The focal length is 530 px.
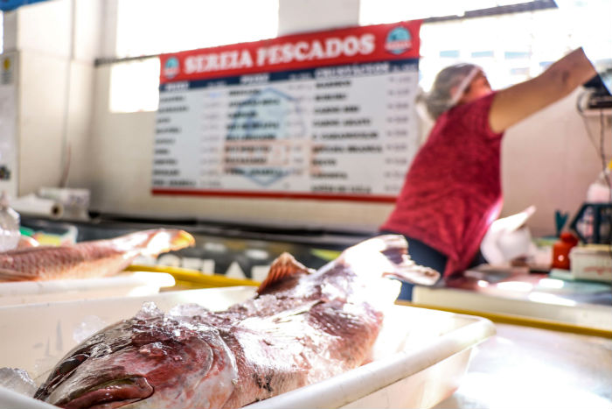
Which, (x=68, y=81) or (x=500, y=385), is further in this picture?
(x=68, y=81)

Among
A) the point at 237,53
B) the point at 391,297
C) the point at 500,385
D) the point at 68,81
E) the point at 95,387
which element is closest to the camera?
the point at 95,387

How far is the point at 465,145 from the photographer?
281cm

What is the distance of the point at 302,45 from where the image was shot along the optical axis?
377 cm

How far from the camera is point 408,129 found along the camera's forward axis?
3.35 m

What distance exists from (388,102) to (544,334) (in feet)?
7.77

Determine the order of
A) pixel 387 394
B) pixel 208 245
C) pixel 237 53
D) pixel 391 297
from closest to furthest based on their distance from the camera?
pixel 387 394 < pixel 391 297 < pixel 208 245 < pixel 237 53

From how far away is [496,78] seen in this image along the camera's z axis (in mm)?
2969

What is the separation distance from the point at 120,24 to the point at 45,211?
1882 mm

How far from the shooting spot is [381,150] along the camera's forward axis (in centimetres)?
345

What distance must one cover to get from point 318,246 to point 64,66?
3446 millimetres

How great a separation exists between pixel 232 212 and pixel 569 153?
93.1 inches

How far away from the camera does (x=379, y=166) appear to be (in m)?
3.46

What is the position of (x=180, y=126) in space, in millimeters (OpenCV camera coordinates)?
(-1028, -638, 4352)

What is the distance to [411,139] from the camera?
334 centimetres

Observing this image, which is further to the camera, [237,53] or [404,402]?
[237,53]

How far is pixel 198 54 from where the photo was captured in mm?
4289

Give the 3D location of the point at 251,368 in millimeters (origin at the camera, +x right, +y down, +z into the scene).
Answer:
(-59, 178, 577)

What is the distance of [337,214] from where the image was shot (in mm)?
3658

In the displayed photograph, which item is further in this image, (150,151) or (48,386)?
(150,151)

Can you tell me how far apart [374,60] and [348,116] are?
1.31 feet

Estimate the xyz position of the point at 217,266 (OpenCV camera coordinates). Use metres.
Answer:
(-0.51, 0.36, 3.04)

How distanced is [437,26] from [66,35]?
3.45 meters
